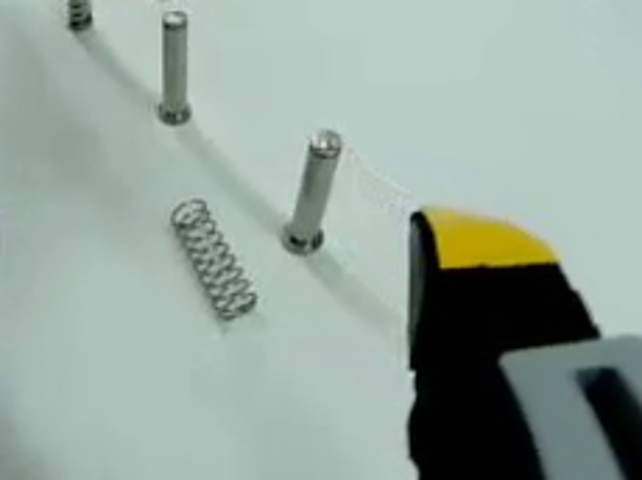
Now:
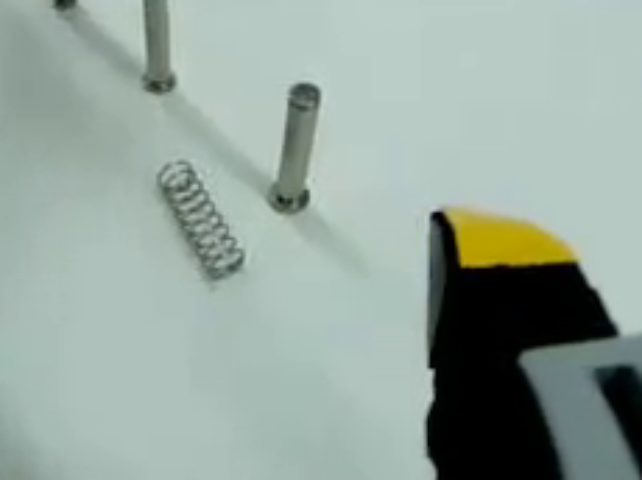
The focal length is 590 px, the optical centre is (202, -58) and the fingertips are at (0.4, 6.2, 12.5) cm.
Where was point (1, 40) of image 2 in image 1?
[12, 58]
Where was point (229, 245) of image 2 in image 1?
[241, 287]
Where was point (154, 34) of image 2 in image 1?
[172, 66]
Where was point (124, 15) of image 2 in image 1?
[141, 42]
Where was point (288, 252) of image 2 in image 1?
[301, 295]
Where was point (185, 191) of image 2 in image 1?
[199, 230]
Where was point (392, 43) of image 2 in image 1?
[410, 77]
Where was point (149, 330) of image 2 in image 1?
[158, 369]
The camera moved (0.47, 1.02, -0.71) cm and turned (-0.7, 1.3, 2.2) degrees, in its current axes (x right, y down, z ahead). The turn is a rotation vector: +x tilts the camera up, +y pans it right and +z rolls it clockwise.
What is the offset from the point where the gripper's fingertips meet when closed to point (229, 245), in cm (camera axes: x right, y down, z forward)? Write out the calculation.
Match in image 1: (241, 287)
Lens distortion: too large to triangulate
Depth by eye ≈ 19.2 cm
Right of the camera ≈ 1.0 cm
Down from the camera ≈ 10.9 cm
From the fingertips = (right, down, depth) − fingertips = (1.0, 10.9, 19.2) − (0.4, 6.2, 12.5) = (0.6, 4.7, 6.7) cm
If I closed now, would that point be between the fingertips? no
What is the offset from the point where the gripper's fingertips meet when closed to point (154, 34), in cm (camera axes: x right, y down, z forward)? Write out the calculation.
Match in image 1: (172, 66)
Lens distortion: small
With the camera's turn undone = (172, 66) rotated by (0.7, -1.3, -2.2) degrees = (163, 60)
Shift in y = 60 − 34 = 26 px
Pixels from centre = 60 − (-58) = 118 px
Depth = (focal length × move down − pixels from centre × move ahead) / shift = (590 × 1.02 − 118 × (-0.71)) / 26 = (601.8 − (-83.78)) / 26 = 685.58 / 26 = 26.4 cm
Right of the camera = (x − centre x) × depth / focal length = (154 − 202) × 26.4 / 590 = -2.1 cm
Down from the camera = (y − centre y) × depth / focal length = (34 − (-58)) × 26.4 / 590 = 4.1 cm
From the fingertips = (right, down, depth) − fingertips = (-2.1, 4.1, 26.4) − (0.4, 6.2, 12.5) = (-2.5, -2.1, 13.9) cm
If I closed now, would that point be between the fingertips? no
